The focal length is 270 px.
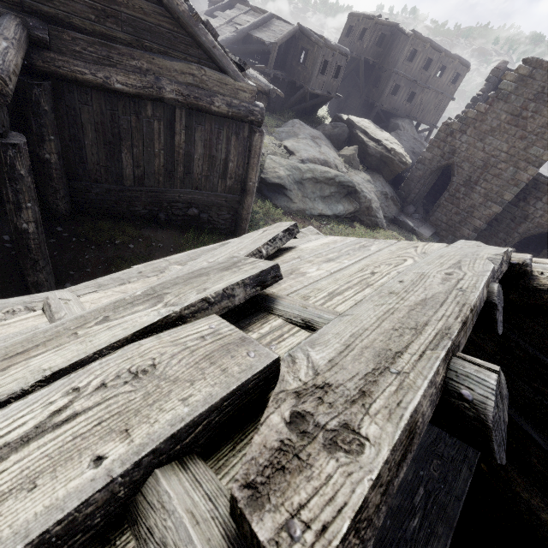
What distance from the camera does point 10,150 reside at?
411cm

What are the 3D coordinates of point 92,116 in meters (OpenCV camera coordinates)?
(-3.93, -3.43, 5.95)

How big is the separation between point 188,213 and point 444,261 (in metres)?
7.49

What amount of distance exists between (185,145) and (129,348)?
281 inches

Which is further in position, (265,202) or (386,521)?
(265,202)

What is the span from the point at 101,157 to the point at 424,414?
7934 mm

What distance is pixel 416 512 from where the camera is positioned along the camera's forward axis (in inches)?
61.9

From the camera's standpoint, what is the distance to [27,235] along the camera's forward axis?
486cm

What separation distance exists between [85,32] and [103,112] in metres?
1.33

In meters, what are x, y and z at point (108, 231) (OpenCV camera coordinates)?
(-4.27, -1.09, 7.06)

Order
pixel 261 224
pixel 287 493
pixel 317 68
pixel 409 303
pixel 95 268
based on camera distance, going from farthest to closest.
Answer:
pixel 317 68
pixel 261 224
pixel 95 268
pixel 409 303
pixel 287 493

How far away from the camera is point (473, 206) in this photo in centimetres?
1780

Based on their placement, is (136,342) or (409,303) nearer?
(136,342)

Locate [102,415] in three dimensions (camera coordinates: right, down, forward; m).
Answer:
(-0.48, 0.40, 0.77)

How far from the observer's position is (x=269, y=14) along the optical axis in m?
20.0

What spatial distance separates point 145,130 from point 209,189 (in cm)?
213

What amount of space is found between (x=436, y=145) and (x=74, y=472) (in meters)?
22.6

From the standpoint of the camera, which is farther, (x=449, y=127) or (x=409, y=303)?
(x=449, y=127)

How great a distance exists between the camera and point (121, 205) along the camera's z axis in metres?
7.32

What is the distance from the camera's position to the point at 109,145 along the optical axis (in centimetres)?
639

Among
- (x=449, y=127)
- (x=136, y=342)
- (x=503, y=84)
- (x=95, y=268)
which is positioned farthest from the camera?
(x=449, y=127)

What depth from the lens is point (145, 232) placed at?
297 inches

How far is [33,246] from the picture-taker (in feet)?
16.5
